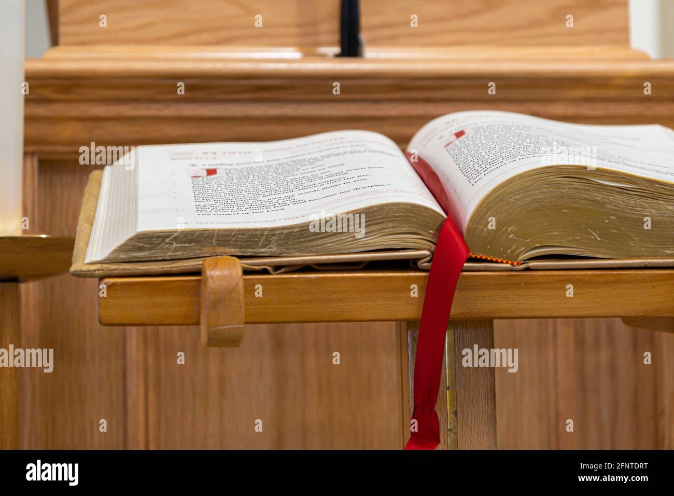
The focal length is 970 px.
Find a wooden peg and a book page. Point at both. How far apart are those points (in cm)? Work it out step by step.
Wooden peg: pixel (222, 302), depth: about 64.3 cm
Book page: pixel (271, 182), depth: about 73.1 cm
Offset in the image plane: about 8.9 cm
Depth offset = 73.1 - 64.3 = 8.8 cm
Straight-line distance = sqrt(offset in the image plane^2 + depth offset^2) = sqrt(8.9^2 + 8.8^2) = 12.5 cm
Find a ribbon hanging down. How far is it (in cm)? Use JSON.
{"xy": [435, 314], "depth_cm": 67.0}
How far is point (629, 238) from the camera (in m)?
0.710
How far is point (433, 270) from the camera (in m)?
0.671
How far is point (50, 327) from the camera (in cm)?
109.3
